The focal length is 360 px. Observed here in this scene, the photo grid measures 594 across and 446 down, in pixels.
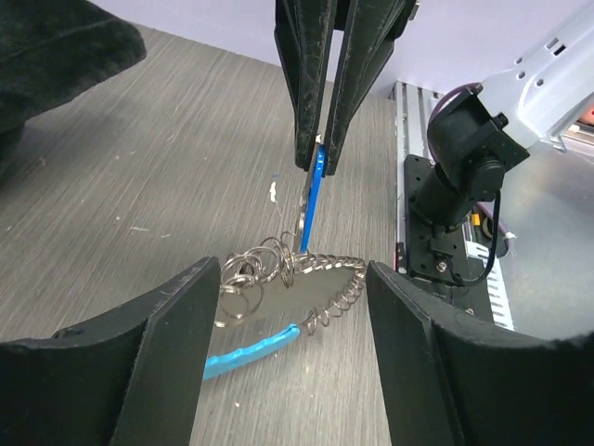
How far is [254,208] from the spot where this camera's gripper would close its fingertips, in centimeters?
26.2

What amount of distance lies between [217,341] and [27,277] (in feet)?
0.562

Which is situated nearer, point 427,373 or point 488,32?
point 427,373

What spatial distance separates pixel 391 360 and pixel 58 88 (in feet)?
1.074

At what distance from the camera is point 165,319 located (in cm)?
8.9

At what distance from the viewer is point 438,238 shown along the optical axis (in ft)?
1.369

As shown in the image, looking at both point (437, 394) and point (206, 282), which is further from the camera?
point (206, 282)

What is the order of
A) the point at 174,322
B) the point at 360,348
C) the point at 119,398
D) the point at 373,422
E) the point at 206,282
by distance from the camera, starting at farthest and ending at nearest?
the point at 360,348
the point at 373,422
the point at 206,282
the point at 174,322
the point at 119,398

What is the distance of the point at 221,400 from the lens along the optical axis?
28.0 centimetres

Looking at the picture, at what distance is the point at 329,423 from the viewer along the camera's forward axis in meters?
0.287

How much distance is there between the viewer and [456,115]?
1.160 ft

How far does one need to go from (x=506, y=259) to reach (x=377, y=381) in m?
0.240

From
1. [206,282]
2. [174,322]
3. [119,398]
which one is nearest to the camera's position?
[119,398]

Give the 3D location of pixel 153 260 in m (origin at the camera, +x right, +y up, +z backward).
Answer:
(-0.135, -0.034, -0.341)

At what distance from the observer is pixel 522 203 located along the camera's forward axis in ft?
1.679

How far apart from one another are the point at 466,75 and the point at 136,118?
1.788 ft

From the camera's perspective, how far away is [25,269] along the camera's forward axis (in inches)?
12.20

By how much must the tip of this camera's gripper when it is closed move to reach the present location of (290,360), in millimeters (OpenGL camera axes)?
(-4, -99, -161)

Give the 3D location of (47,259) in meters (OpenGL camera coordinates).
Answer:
(-0.222, -0.031, -0.320)

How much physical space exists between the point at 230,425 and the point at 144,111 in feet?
1.261

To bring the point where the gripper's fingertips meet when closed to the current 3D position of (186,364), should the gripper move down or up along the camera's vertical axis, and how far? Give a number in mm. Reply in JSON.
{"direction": "down", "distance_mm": 24}

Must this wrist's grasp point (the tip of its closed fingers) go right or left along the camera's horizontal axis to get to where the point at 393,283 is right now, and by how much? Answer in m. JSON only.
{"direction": "right", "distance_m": 0.032}

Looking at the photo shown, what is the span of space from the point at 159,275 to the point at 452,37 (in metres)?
0.577

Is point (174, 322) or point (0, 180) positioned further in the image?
point (0, 180)

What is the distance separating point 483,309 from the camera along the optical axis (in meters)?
0.382

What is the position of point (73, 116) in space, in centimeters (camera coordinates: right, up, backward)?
(-26.9, 13.0, -43.3)

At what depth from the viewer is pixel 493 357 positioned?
54 mm
